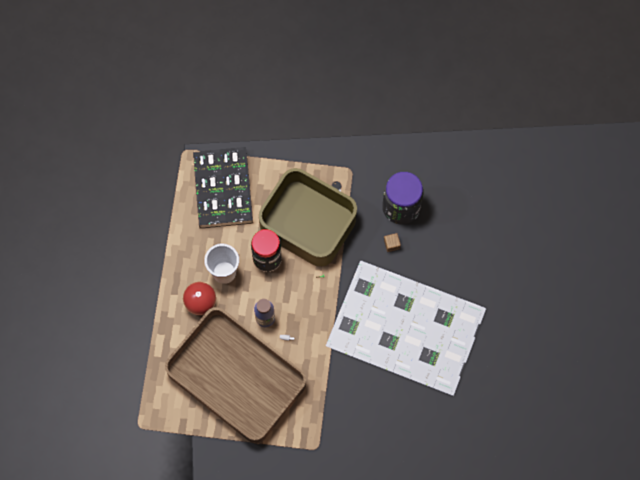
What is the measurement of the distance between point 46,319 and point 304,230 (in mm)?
1005

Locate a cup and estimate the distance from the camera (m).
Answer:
(222, 263), 3.078 m

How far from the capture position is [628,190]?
3142 mm

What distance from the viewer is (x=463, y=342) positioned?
9.932 feet

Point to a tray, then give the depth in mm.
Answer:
(236, 375), 3000 mm

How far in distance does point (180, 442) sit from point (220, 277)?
832 millimetres

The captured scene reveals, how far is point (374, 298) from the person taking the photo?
10.032 feet

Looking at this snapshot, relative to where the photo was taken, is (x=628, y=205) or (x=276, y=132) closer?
(x=628, y=205)

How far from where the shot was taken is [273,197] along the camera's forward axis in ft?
10.08

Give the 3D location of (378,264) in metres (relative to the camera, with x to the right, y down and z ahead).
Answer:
(0.131, 0.055, 3.085)

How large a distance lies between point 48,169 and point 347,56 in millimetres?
920

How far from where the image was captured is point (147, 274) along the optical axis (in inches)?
150.06

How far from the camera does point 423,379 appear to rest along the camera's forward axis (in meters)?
3.00

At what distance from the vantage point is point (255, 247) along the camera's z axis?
2.97 metres

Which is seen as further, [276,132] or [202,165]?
[276,132]

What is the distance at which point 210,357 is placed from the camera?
3.01 m

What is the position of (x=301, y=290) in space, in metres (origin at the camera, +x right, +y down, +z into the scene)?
(-0.041, 0.112, 3.063)

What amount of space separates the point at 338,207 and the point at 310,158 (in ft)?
0.45

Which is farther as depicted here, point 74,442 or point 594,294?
point 74,442
